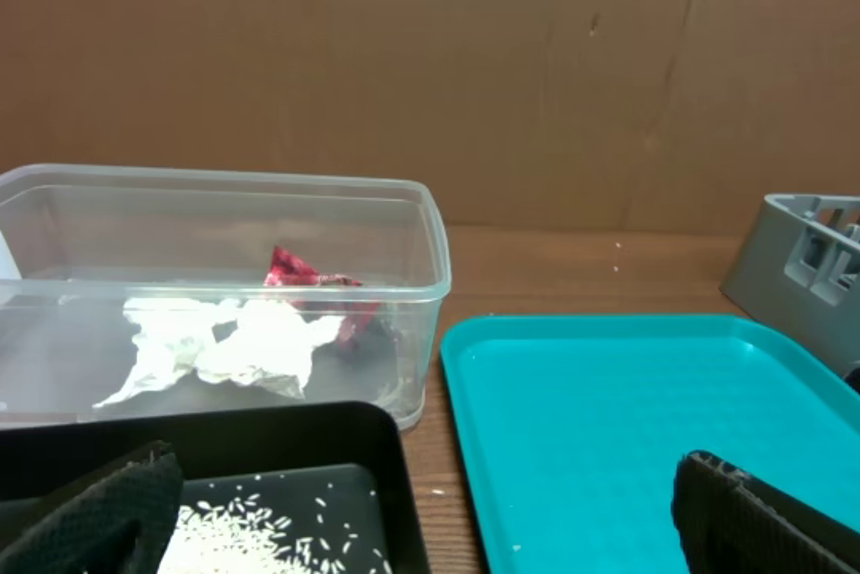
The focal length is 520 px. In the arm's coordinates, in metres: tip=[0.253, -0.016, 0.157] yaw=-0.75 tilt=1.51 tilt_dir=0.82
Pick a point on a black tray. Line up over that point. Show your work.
Black tray: pixel (312, 447)
Where the gripper would land: below the image
Error right in the image ≈ -0.051 m
Error up in the image ≈ 0.141 m
Image right, in the arm's axes = (cos(yaw), sin(yaw)) = (cos(-0.75), sin(-0.75)) = (0.732, -0.682)
Image up, in the arm's axes = (-sin(yaw), cos(yaw)) = (0.682, 0.732)
Move = error right × image right + error up × image up = -0.051 × (0.732, -0.682) + 0.141 × (0.682, 0.732) = (0.059, 0.138) m
Goal = tip + move = (0.253, -0.016) + (0.059, 0.138) = (0.312, 0.122) m
Length of the move = √(0.059² + 0.138²) = 0.150 m
Lined up already (within 0.02 m)? 0.150 ≥ 0.02, so no
